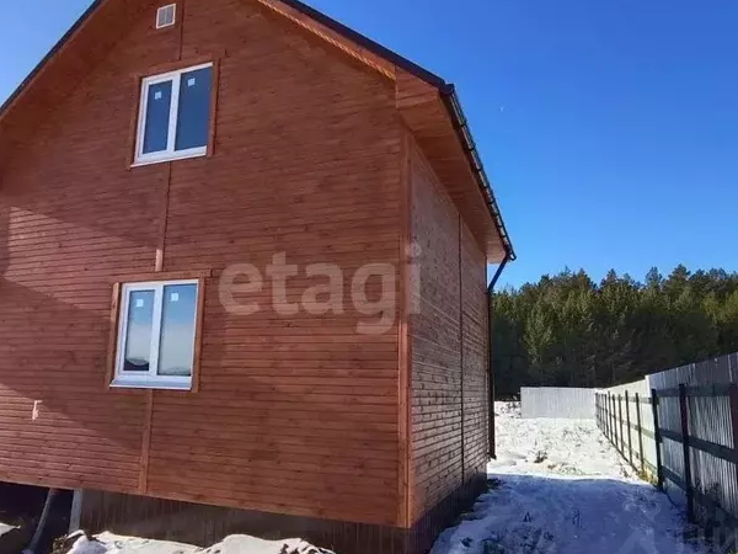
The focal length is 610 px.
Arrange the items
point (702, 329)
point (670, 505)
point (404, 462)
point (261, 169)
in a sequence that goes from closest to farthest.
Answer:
point (404, 462) < point (261, 169) < point (670, 505) < point (702, 329)

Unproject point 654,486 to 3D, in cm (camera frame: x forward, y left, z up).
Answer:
(1178, -526, -389)

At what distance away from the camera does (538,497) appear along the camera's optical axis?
35.4 feet

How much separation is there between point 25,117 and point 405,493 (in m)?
8.43

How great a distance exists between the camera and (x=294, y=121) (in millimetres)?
8160

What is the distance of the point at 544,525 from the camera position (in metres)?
8.84

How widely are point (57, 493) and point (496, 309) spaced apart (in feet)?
139

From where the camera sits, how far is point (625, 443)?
1713cm

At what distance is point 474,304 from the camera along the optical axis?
42.6 ft

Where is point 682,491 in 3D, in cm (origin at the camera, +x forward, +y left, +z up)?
(938, -458, -316)

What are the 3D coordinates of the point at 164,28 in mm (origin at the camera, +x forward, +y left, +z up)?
(9422, 3209, 3866)

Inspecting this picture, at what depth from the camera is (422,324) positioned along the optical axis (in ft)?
26.0

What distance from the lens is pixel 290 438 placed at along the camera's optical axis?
7273 mm

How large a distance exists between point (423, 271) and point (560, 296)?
4642 cm

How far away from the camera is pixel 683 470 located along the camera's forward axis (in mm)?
9099

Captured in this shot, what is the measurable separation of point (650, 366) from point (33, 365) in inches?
1721

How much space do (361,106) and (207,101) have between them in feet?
8.30

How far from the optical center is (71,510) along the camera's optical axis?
864 centimetres

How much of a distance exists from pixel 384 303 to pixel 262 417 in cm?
207

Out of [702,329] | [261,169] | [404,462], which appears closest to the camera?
[404,462]

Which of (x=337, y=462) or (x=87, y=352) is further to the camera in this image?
(x=87, y=352)

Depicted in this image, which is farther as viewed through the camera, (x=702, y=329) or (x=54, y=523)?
(x=702, y=329)

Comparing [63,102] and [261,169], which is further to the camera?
[63,102]
